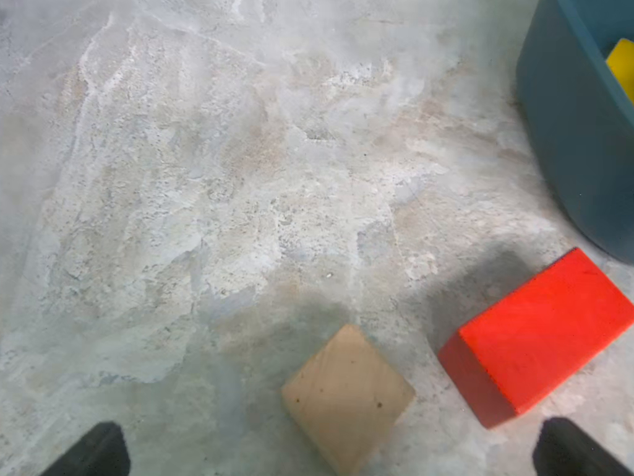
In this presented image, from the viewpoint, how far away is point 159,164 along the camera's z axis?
197mm

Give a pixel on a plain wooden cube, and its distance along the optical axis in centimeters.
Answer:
(346, 398), 12.4 centimeters

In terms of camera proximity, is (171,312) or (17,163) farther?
(17,163)

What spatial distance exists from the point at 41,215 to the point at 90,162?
30 mm

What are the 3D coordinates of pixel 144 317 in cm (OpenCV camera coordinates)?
(-6.5, 2.7, 16.5)

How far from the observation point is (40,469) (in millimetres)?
143

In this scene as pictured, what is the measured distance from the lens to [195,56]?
23.1cm

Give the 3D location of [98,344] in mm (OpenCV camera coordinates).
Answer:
(-80, 36, 160)

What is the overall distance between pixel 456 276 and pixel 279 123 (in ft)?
0.36

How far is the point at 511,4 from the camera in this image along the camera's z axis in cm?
25.6

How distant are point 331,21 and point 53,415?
0.23 m

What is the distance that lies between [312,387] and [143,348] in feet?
0.23

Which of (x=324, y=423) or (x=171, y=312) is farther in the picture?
(x=171, y=312)

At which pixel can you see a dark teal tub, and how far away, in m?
[581,127], 0.153 m

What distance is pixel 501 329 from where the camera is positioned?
131mm

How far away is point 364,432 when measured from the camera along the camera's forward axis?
12.0 cm

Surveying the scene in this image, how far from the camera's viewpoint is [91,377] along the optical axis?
15.5 centimetres

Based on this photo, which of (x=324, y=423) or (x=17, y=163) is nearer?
(x=324, y=423)

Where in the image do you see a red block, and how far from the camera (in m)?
(539,333), 0.130 m

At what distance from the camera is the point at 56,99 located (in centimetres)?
21.6
